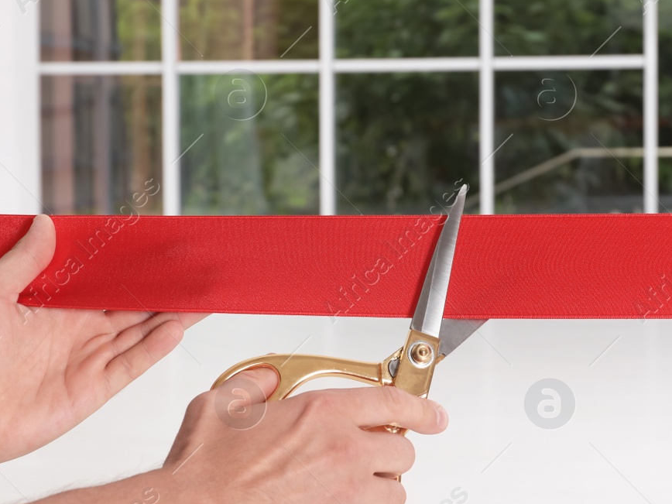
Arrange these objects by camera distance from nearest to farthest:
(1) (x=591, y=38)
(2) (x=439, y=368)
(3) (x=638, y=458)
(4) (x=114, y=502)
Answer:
(4) (x=114, y=502)
(3) (x=638, y=458)
(2) (x=439, y=368)
(1) (x=591, y=38)

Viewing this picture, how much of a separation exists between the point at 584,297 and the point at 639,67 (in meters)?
5.66

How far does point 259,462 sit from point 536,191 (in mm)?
5781

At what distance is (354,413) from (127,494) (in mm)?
175

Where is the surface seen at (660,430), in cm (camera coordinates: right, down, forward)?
(75, 41, 225)

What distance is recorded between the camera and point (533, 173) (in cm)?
630

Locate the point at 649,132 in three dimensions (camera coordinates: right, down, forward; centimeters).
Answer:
(194, -74, 601)

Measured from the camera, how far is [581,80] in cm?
619

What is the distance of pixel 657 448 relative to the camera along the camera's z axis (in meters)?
2.08

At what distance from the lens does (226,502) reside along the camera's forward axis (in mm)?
723

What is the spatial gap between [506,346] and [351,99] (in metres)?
3.03

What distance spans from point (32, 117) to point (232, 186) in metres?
1.29

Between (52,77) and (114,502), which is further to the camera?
(52,77)

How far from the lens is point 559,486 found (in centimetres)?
183

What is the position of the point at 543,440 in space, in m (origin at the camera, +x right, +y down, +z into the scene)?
(0.45, 0.41, 2.14)

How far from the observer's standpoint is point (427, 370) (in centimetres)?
72

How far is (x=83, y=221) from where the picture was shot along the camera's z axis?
0.90 meters

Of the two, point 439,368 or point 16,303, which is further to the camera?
point 439,368

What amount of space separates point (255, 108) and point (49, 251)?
5.62 metres

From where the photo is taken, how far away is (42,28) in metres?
6.35

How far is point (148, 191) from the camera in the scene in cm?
657

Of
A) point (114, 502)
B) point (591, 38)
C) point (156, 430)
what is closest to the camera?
point (114, 502)
